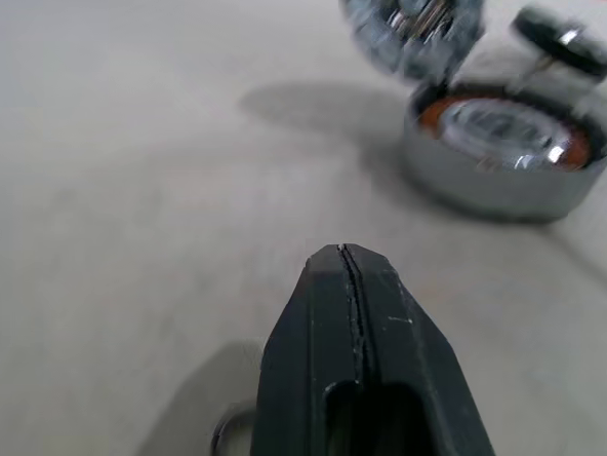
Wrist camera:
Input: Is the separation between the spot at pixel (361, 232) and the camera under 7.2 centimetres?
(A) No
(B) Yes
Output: A
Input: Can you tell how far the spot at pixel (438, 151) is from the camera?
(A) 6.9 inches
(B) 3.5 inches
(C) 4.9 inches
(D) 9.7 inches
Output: A
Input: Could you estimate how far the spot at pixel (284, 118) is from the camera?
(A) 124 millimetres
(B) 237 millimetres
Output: B
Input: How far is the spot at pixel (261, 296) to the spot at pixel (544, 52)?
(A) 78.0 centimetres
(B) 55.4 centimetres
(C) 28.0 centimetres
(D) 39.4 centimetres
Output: C
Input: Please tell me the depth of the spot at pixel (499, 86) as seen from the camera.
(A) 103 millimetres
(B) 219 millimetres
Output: B
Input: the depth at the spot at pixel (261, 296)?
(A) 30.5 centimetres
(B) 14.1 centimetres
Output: B
